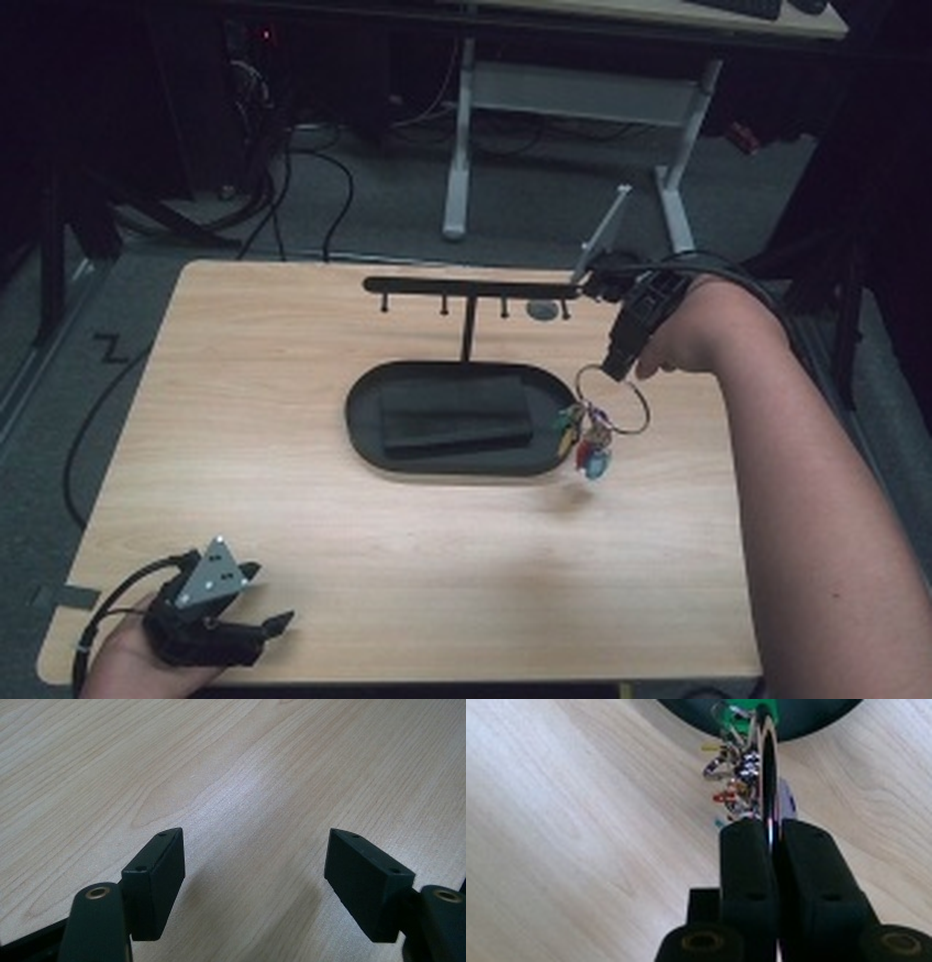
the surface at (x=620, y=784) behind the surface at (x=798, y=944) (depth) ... 233 millimetres
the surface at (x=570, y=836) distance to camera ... 321 millimetres
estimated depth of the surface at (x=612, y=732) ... 307 millimetres
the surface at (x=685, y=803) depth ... 314 millimetres
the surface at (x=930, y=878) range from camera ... 319 millimetres
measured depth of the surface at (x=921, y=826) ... 311 millimetres
